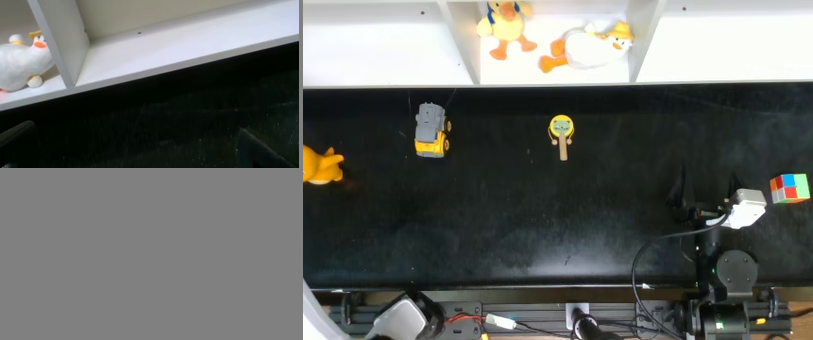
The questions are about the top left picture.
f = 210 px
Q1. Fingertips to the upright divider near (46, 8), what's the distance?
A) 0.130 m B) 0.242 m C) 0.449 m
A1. B)

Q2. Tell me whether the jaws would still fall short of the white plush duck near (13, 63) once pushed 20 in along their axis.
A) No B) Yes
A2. A)

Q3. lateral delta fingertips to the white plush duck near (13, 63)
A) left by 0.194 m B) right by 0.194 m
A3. A)

